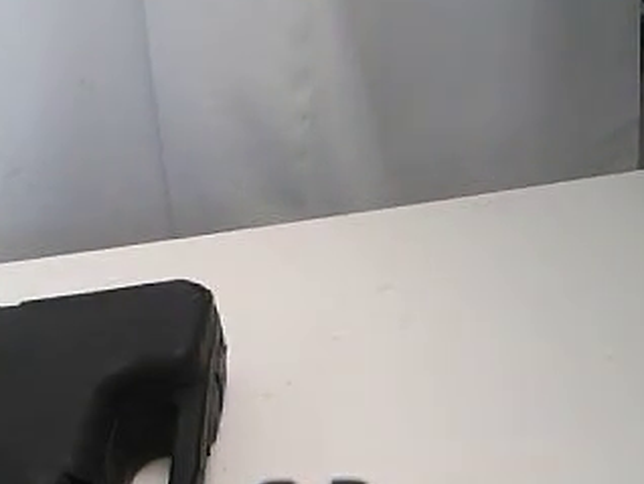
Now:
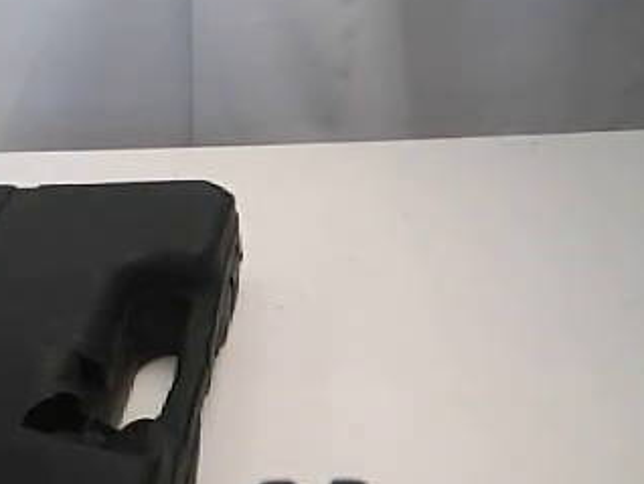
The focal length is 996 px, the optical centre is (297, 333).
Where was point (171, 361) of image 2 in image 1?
[164, 464]
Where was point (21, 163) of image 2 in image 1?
[3, 276]
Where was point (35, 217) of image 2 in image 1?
[19, 336]
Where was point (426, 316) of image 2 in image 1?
[412, 389]
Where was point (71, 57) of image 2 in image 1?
[45, 164]
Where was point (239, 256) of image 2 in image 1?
[223, 349]
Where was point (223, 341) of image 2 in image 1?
[213, 440]
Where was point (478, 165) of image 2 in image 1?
[450, 227]
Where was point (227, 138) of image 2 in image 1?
[205, 224]
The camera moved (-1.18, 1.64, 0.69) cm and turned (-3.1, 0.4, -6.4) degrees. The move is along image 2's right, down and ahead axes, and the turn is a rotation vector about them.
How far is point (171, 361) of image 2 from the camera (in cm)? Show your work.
Same point in image 1: (164, 464)
Lens distortion: small
Without the rotation = (164, 464) rotated by (3.1, -0.4, 6.4) degrees = (147, 394)
Parallax in y = 394 - 361 = 33 px
Pixels from centre = 394 - 333 = 61 px
Depth = (focal length * move down - pixels from centre * move ahead) / parallax = (996 * 1.64 - 61 * 0.69) / 33 = (1633.44 - 42.09) / 33 = 1591.35 / 33 = 48.2 cm
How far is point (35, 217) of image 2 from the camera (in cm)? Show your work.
Same point in image 1: (19, 336)
Lens distortion: small
Without the rotation = (19, 336) rotated by (3.1, -0.4, 6.4) degrees = (15, 251)
Parallax in y = 251 - 217 = 34 px
Pixels from centre = 251 - 333 = -82 px
Depth = (focal length * move down - pixels from centre * move ahead) / parallax = (996 * 1.64 - (-82) * 0.69) / 34 = (1633.44 - (-56.58)) / 34 = 1690.02 / 34 = 49.7 cm
